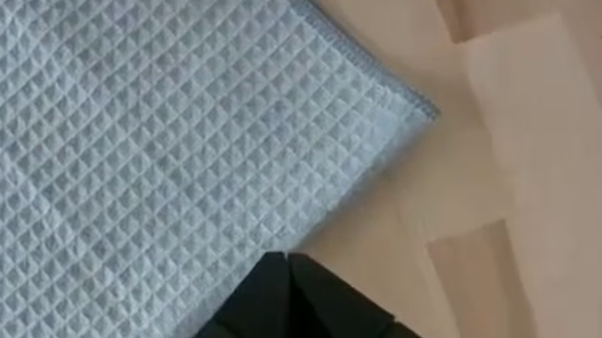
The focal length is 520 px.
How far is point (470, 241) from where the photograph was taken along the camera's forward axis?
0.664ft

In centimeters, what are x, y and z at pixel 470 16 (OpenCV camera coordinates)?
(6.5, -5.9, 21.5)

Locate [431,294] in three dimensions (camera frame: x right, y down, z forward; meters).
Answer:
(0.049, 0.047, 0.199)

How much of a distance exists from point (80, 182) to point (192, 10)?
0.083 metres

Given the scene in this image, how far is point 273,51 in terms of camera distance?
209 mm

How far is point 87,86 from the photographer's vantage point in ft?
0.666

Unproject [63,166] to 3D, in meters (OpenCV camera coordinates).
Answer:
(-0.095, -0.001, 0.197)

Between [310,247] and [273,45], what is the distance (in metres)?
0.081

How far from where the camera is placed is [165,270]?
19.4cm

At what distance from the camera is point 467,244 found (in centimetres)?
20.2

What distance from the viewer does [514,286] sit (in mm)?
201

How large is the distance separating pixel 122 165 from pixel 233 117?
0.048m

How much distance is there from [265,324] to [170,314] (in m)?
0.133

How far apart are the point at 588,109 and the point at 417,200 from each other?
74 mm

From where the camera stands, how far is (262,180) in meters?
0.201

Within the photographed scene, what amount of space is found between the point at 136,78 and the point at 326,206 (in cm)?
9.1

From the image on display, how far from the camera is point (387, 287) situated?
19.8cm

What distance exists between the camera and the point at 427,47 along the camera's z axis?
0.212 metres
